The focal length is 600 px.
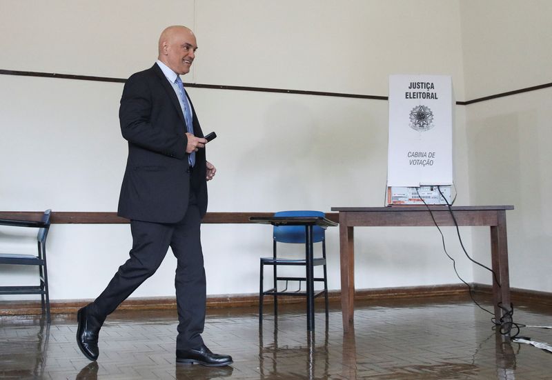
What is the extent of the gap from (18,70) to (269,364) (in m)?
3.81

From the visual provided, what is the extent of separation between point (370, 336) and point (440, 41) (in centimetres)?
420

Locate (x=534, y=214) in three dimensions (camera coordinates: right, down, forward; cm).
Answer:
(259, 24, 602)

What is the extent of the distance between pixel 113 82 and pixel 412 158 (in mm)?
3026

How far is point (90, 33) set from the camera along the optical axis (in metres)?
5.66

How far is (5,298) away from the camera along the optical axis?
17.3ft

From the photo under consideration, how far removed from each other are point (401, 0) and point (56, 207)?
437cm

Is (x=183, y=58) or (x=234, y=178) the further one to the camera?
(x=234, y=178)

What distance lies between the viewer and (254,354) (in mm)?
3455

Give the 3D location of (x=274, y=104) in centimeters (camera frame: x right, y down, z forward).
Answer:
(-2, -89, 623)

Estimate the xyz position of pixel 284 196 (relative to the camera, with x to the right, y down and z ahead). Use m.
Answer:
(0.09, 0.06, 6.20)

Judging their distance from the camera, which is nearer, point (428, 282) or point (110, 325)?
point (110, 325)

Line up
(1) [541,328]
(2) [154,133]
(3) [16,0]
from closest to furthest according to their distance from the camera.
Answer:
(2) [154,133], (1) [541,328], (3) [16,0]

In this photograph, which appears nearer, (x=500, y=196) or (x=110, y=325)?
(x=110, y=325)

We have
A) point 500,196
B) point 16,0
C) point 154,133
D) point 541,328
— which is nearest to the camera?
point 154,133

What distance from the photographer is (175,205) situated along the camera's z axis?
9.83 feet

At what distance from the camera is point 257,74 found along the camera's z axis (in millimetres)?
6207

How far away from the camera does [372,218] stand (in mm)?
4230

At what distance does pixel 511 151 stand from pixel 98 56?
14.1 feet

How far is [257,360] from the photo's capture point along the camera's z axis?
328 cm

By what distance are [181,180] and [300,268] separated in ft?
10.9

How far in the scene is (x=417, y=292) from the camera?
259 inches

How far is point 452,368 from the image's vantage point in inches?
118
